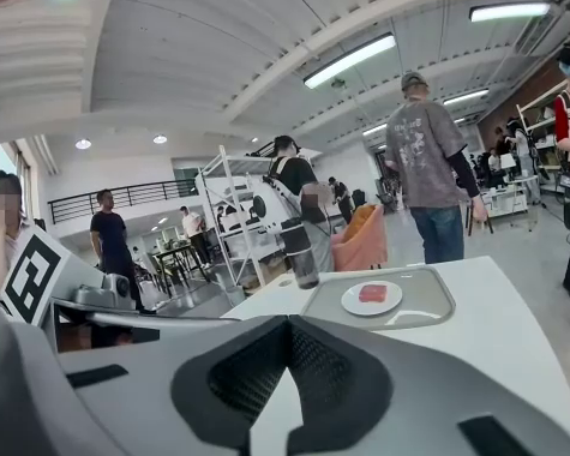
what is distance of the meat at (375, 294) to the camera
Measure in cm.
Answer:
41
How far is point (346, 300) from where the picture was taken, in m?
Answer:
0.45
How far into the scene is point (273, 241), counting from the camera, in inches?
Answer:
92
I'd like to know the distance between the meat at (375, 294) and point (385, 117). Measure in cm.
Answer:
569
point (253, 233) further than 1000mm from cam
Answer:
Yes
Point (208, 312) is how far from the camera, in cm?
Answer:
198
